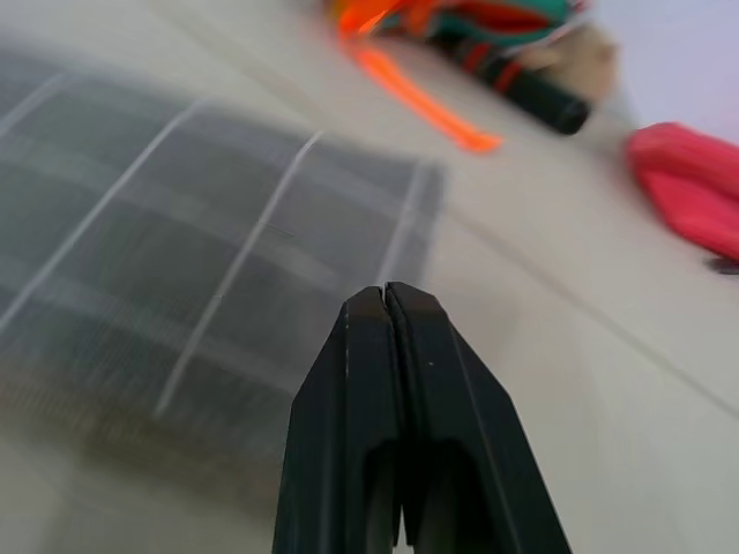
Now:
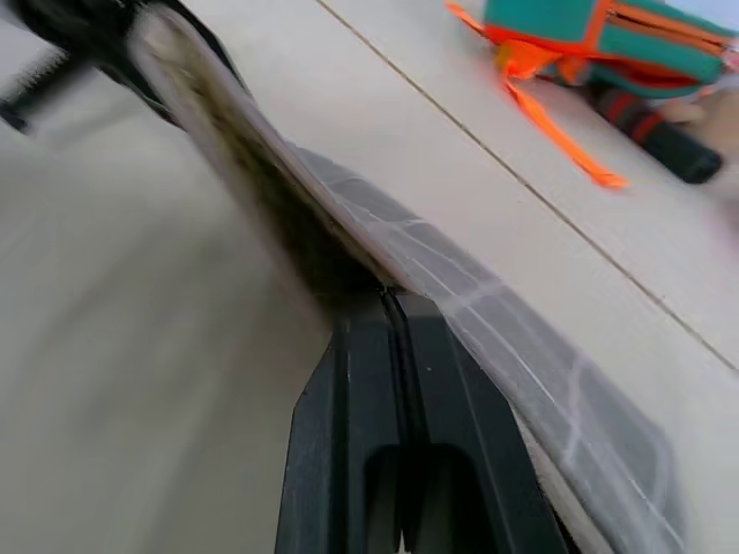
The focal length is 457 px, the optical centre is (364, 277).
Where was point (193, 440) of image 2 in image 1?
out of view
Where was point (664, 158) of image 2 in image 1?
[531, 110]
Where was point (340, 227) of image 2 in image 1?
moved
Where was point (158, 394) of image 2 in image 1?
out of view
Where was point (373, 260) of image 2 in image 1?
moved
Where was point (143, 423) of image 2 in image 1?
out of view
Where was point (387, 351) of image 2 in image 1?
on the gripper
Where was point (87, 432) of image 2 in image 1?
out of view
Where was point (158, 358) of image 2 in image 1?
out of view
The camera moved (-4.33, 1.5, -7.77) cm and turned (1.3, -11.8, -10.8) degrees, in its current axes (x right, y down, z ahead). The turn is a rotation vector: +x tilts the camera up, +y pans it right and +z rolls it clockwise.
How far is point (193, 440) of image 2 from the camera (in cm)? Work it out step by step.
Match in image 1: out of view, so can't triangulate
Depth by eye ≈ 13.9 cm
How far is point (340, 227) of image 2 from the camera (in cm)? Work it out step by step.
Match in image 1: it moved, so can't triangulate
Depth by eye ≈ 10.0 cm
